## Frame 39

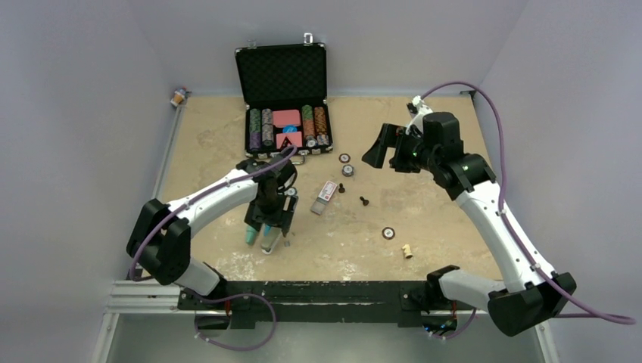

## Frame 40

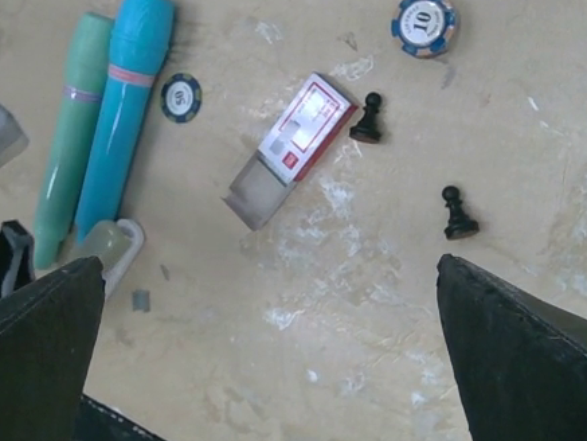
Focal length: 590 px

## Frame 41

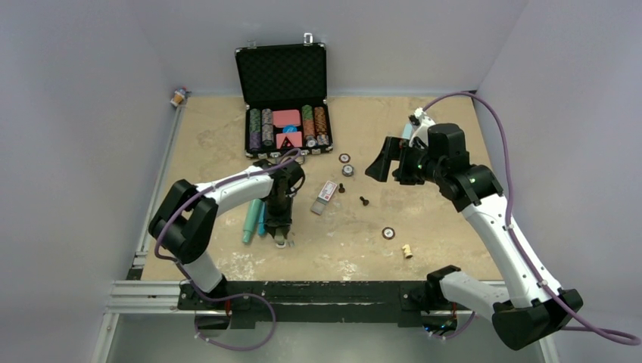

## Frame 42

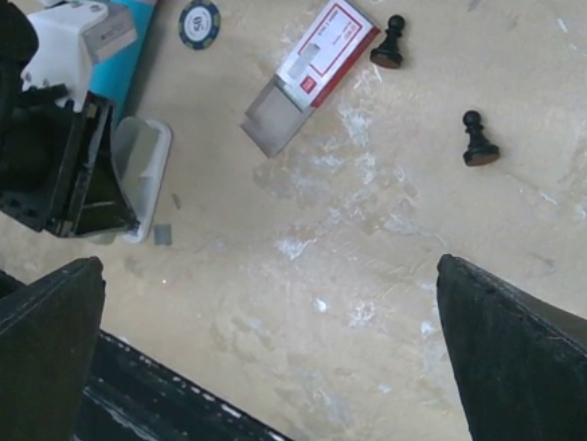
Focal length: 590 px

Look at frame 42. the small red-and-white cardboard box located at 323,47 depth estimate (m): 0.390
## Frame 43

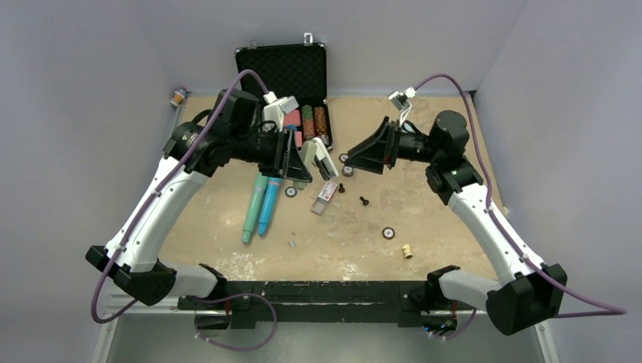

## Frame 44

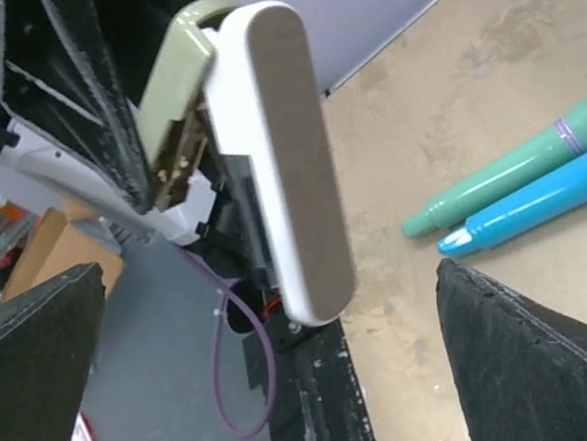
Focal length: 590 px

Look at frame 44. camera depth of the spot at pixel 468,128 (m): 0.605
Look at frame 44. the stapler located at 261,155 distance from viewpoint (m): 0.168
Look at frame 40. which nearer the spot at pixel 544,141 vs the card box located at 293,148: spot at pixel 544,141
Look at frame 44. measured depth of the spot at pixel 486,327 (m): 0.116
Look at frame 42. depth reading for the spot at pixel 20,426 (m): 0.100
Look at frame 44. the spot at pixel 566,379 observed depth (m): 0.087
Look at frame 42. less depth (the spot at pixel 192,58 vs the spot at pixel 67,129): spot at pixel 67,129
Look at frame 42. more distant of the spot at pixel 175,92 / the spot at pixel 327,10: spot at pixel 175,92
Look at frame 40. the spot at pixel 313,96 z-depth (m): 0.396
